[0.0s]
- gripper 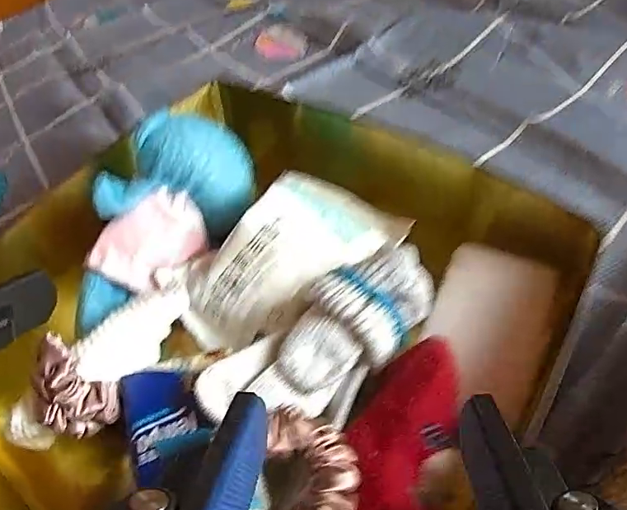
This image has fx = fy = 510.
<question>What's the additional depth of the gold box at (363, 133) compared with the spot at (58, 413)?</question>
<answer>11.0 cm</answer>
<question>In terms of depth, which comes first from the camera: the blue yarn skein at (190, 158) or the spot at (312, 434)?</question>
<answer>the spot at (312, 434)</answer>
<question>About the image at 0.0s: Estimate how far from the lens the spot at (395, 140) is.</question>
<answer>28.1 cm</answer>
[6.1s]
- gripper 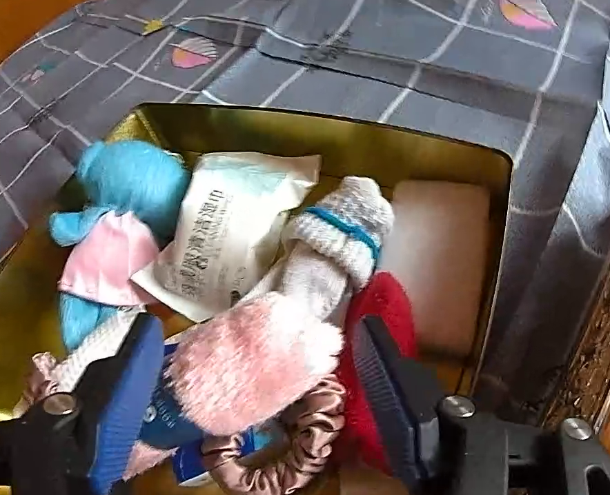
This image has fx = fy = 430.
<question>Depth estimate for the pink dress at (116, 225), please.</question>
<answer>23.6 cm</answer>
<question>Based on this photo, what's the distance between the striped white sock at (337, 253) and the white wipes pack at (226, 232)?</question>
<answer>6.4 cm</answer>
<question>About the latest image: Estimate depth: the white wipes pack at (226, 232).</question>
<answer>22.6 cm</answer>
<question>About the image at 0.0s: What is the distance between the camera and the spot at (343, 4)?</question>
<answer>54.3 cm</answer>
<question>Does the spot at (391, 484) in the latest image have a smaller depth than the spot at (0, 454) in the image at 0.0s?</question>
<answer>yes</answer>
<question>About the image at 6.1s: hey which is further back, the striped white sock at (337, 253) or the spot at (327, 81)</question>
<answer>the spot at (327, 81)</answer>
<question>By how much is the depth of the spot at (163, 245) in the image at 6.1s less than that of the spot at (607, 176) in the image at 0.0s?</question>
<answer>5.8 cm</answer>
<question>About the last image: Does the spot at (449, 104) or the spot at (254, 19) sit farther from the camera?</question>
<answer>the spot at (254, 19)</answer>
